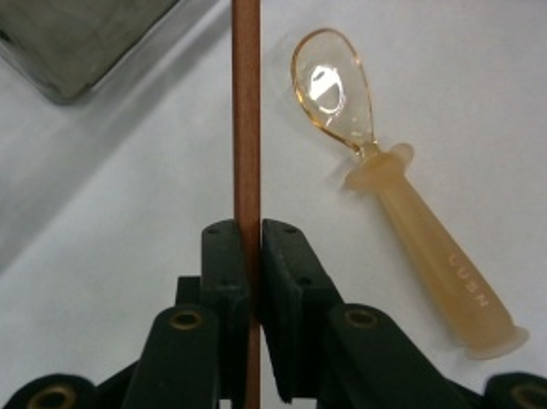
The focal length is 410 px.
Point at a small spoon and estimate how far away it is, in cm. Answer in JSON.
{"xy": [331, 83], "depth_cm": 16.3}
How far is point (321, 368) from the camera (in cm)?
7.3
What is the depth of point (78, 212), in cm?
15.3
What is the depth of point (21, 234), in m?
0.151
